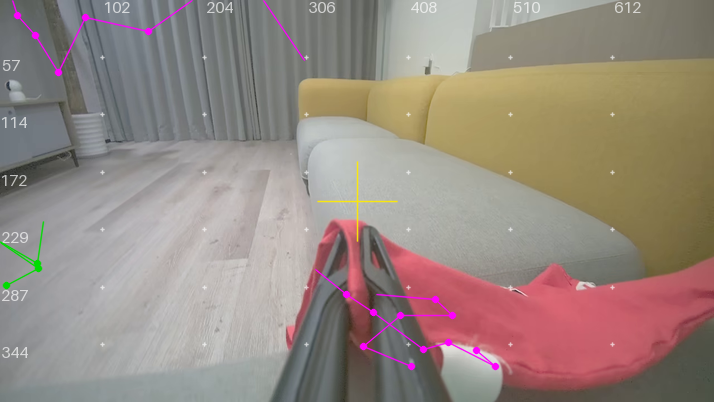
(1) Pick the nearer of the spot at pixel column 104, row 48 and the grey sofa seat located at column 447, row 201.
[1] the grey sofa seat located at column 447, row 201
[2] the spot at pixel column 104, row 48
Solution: 1
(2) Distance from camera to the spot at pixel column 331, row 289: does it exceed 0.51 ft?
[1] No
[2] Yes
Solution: 1
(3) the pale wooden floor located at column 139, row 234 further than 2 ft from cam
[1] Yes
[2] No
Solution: 1
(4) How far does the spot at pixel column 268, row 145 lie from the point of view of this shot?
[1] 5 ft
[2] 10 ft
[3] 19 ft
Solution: 2
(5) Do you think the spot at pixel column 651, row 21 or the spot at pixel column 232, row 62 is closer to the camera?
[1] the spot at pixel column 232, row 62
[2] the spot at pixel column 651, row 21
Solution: 2
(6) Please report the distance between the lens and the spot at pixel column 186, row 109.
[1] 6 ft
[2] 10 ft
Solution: 2
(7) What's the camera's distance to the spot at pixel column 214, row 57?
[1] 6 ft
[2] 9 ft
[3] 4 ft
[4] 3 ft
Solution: 2
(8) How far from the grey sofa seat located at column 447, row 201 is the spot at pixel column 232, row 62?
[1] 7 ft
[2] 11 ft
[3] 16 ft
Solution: 2
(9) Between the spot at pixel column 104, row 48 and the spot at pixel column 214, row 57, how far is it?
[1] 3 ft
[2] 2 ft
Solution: 1
